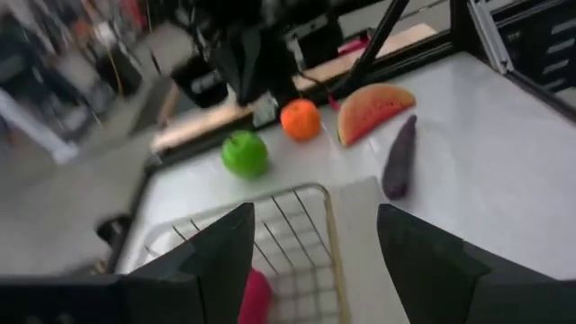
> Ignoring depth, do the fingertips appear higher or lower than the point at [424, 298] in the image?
higher
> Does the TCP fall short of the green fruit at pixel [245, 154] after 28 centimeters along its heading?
yes
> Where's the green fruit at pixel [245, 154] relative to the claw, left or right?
left
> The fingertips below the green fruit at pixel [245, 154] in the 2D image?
yes
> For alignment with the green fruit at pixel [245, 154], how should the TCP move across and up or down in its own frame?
left: 8.6 centimeters; down: 9.3 centimeters
